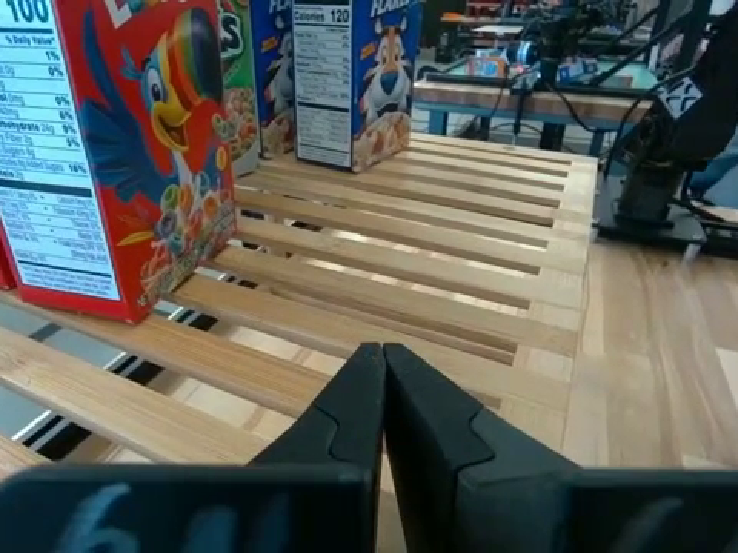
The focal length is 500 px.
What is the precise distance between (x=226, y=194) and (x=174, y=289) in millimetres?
46

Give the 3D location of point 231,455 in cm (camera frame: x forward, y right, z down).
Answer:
(10.8, -3.0, 3.9)

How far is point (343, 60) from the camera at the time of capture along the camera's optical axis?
9.83 inches

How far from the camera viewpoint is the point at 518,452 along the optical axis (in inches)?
2.47

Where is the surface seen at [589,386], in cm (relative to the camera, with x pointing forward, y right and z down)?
(39.0, 16.9, 8.5)

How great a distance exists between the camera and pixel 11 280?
0.160 m

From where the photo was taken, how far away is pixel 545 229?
0.231 m

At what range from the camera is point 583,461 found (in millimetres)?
325

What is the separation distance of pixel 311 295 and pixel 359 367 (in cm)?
9.2

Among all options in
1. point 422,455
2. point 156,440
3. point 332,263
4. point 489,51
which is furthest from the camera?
point 489,51

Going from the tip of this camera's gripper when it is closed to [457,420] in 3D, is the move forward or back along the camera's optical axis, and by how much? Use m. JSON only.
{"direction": "back", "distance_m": 0.039}

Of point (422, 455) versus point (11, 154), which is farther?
point (11, 154)

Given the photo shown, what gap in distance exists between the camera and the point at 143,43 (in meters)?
0.132

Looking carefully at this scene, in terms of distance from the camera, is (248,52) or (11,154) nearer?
(11,154)

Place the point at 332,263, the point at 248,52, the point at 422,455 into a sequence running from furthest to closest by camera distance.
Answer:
the point at 248,52 → the point at 332,263 → the point at 422,455

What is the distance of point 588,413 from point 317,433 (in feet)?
1.148

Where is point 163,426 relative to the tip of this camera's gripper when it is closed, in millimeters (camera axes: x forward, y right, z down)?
(5, -53, 16)

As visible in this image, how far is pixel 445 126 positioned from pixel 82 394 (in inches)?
66.56

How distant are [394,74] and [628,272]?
1.298ft

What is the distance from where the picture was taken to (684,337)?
0.452m

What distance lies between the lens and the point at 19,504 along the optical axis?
0.033 meters

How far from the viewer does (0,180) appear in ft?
0.429

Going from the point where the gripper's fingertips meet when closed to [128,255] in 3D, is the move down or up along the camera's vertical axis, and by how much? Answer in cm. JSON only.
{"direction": "up", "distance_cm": 2.6}

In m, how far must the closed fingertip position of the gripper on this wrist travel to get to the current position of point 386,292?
0.070

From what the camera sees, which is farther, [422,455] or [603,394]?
[603,394]

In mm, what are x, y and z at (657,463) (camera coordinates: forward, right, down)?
(328, 185, 120)

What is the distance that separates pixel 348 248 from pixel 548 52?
158.8 cm
